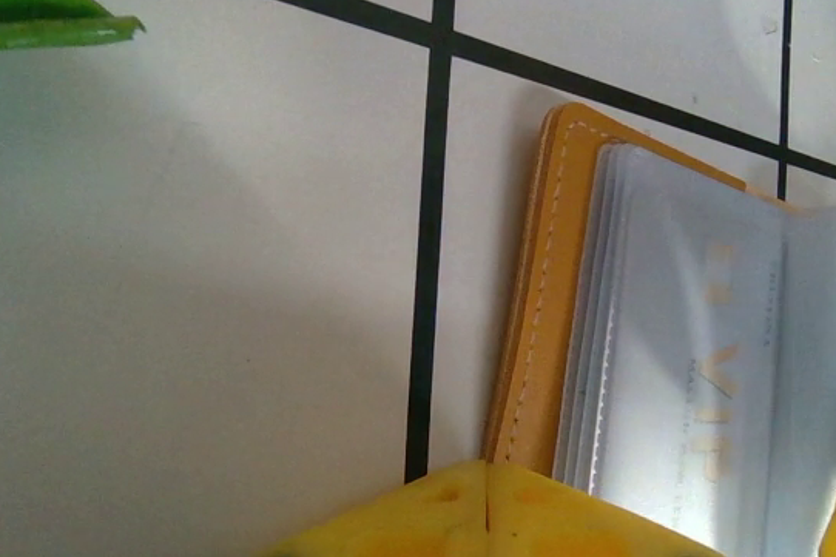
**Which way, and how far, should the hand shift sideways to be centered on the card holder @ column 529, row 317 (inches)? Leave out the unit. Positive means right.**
0.3

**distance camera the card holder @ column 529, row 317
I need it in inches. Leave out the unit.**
3.7

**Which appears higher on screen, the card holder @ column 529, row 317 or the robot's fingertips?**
the card holder @ column 529, row 317

